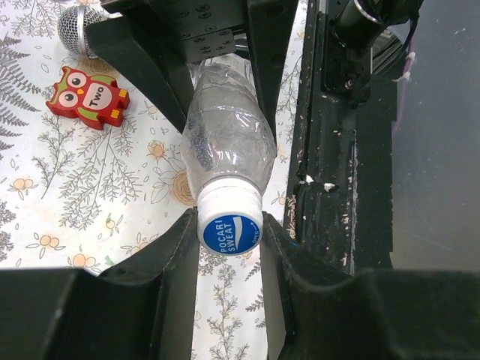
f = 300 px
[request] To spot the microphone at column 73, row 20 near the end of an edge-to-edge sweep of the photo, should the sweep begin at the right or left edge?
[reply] right
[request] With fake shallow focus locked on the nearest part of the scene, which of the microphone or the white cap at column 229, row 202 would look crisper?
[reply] the white cap
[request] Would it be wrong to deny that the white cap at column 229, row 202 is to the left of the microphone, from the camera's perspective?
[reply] no
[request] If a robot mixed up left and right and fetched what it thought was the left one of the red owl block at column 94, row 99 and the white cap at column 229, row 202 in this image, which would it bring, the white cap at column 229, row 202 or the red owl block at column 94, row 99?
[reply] the white cap
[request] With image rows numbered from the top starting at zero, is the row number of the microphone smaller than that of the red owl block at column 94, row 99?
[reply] yes
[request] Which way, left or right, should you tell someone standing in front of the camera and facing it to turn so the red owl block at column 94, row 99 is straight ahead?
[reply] right
